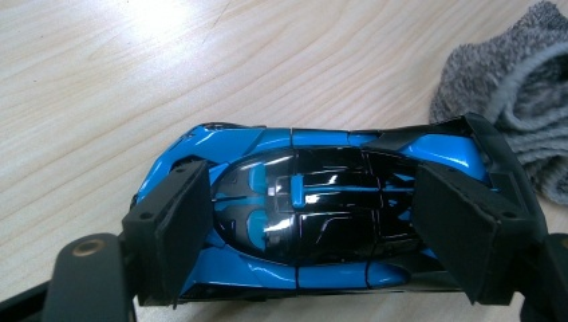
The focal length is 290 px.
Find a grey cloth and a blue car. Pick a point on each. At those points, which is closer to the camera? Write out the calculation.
Grey cloth: at (529, 98), depth: about 12.0 cm
Blue car: at (312, 234), depth: about 8.5 cm
Compare the depths: 8.5 < 12.0
Answer: blue car
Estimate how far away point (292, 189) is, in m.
0.090
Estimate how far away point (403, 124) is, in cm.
15.9
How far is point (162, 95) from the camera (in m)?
0.154
